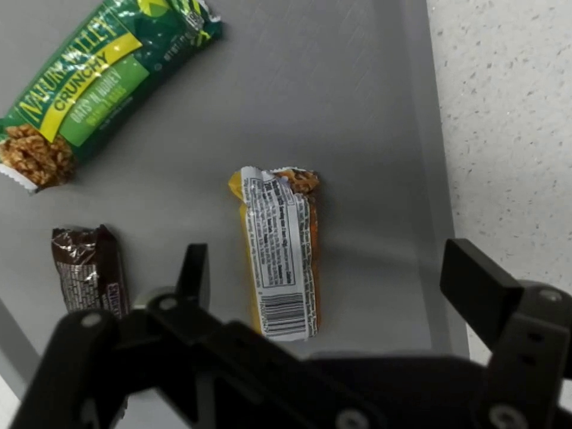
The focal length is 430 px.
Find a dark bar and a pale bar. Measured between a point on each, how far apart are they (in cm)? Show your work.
Dark bar: at (92, 268), depth ≈ 24.6 cm
Pale bar: at (282, 256), depth ≈ 24.4 cm
Offset across the image ≈ 10.8 cm
Depth offset = 24.6 − 24.4 = 0.2 cm
Distance = √(offset across the image² + depth offset²) = √(10.8² + 0.2²) = 10.8 cm
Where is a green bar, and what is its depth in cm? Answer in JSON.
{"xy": [97, 89], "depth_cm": 20.6}
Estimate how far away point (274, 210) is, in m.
0.23
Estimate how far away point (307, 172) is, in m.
0.25
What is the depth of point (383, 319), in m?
0.30
